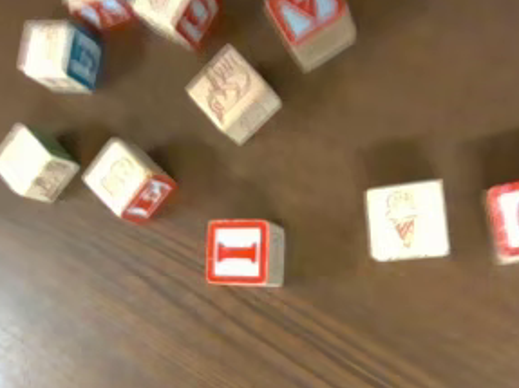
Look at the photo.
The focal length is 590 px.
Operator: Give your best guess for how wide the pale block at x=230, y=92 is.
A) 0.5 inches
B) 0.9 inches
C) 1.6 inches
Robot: C
